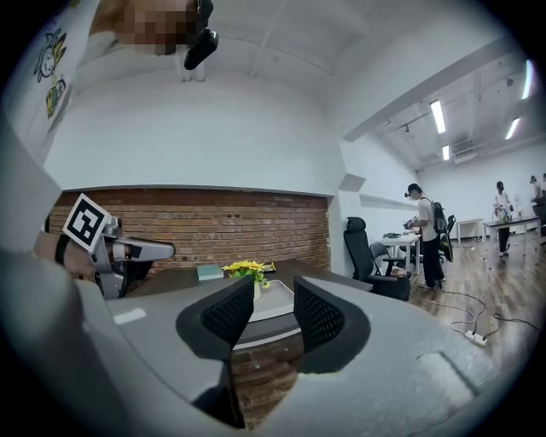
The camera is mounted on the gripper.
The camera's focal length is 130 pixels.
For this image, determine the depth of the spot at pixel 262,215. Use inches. Around 46.7 in.
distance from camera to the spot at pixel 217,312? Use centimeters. It's 6.5 cm away.
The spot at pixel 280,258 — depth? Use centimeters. Roughly 119.3 cm from the viewpoint.
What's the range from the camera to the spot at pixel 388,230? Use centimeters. I'd say 199.7 cm.
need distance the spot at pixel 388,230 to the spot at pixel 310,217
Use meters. ~1.959 m
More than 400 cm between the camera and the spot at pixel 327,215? Nope
